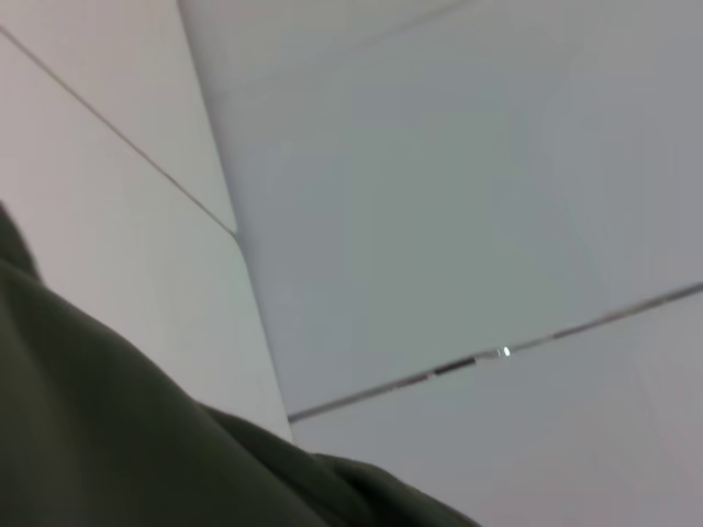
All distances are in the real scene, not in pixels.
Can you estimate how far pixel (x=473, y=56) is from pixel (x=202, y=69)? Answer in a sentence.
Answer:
From pixel (x=202, y=69) to pixel (x=473, y=56) it is 32.0 cm.
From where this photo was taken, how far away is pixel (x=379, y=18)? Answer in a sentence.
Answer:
Pixel (x=379, y=18) sits 78.0 cm from the camera.
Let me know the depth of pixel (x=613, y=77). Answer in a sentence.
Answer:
Relative to the camera, pixel (x=613, y=77) sits at a depth of 70.5 cm.
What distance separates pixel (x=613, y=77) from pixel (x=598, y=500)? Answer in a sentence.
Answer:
A straight line from pixel (x=613, y=77) to pixel (x=598, y=500) would be 42.4 cm long.
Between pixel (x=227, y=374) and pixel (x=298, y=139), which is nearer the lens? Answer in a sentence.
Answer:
Measured from the camera, the closer of pixel (x=298, y=139) and pixel (x=227, y=374) is pixel (x=227, y=374).
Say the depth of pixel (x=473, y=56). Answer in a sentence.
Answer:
Pixel (x=473, y=56) has a depth from the camera of 74.4 cm.
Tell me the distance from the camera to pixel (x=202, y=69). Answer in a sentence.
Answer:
Judging by eye, pixel (x=202, y=69) is 81.0 cm from the camera.
